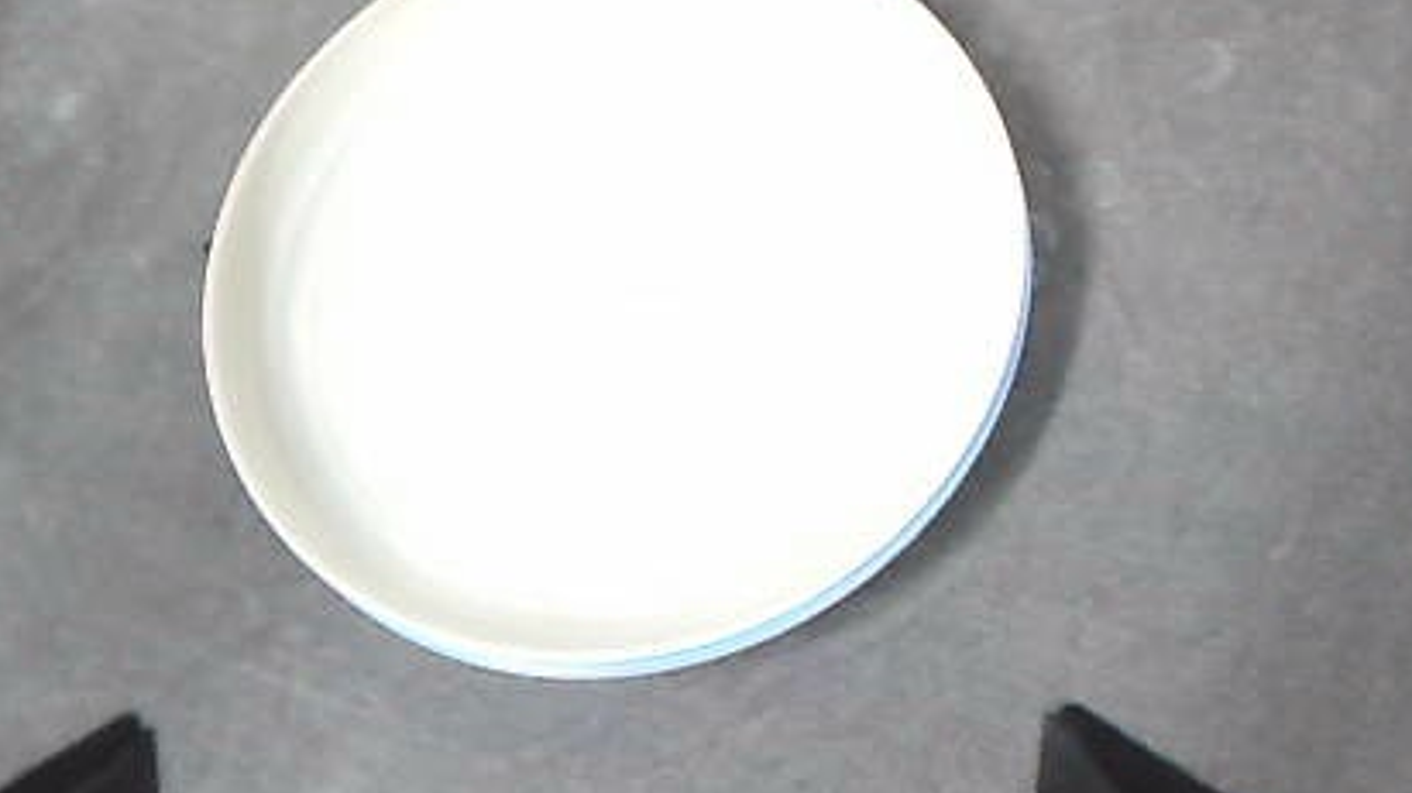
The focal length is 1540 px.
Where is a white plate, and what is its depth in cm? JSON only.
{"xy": [613, 283], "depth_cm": 40.3}
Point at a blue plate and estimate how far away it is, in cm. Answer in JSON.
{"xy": [994, 379], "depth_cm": 34.8}
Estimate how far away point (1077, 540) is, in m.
0.351
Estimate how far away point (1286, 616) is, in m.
0.332
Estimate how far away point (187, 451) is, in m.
0.421
